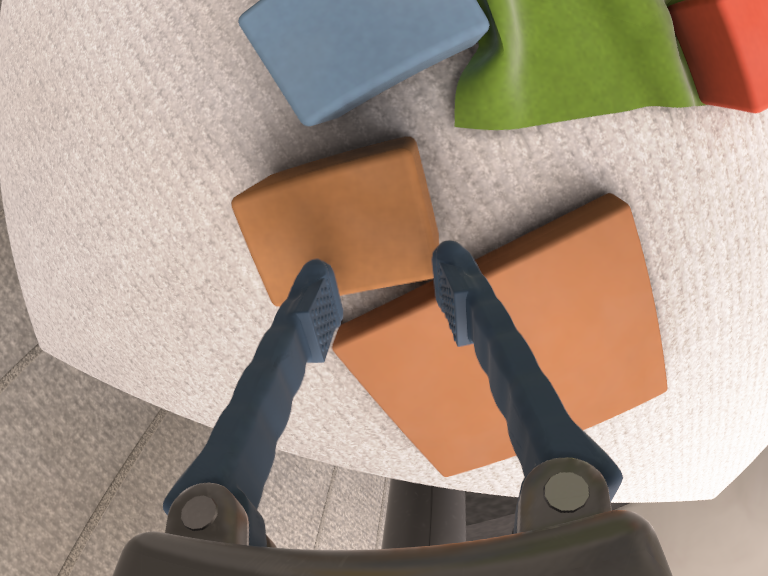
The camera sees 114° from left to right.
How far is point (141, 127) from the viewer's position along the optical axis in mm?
230

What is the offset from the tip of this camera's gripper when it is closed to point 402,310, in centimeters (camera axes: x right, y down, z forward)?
(1.1, 1.7, 7.4)

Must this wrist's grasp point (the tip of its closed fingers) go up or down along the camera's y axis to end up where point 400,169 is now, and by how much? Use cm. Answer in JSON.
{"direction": "up", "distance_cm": 5.3}

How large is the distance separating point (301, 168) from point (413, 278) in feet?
0.293

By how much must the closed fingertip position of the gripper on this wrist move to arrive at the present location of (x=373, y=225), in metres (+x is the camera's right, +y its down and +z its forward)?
(-0.006, -0.029, 0.011)

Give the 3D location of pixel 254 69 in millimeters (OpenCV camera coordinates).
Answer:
(-82, -138, 207)

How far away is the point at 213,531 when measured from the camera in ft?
0.207

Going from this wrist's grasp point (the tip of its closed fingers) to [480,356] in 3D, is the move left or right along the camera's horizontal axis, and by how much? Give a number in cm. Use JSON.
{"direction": "right", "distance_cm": 3.2}

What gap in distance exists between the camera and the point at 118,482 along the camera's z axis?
1.776 ft

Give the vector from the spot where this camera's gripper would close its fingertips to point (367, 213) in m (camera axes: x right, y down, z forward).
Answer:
(-0.009, -0.034, 0.008)

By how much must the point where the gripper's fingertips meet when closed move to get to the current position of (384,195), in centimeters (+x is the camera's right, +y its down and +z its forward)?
(-0.1, -4.2, 0.3)

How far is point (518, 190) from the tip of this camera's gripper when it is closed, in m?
0.115

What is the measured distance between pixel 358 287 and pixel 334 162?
0.219 feet

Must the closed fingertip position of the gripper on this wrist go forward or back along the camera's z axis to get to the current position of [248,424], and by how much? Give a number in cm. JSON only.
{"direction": "back", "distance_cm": 8.0}

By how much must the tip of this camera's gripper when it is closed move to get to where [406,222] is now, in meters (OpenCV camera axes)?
(0.010, -0.030, 0.008)

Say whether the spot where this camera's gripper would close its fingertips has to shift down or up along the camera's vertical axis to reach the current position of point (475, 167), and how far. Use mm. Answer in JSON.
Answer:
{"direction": "up", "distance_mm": 72}

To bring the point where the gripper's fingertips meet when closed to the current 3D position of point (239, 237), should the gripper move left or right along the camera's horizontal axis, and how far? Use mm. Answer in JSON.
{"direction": "left", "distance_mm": 106}

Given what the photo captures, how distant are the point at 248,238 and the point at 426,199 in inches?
3.84

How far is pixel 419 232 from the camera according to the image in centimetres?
18.7

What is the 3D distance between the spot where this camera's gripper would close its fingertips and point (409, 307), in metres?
0.075
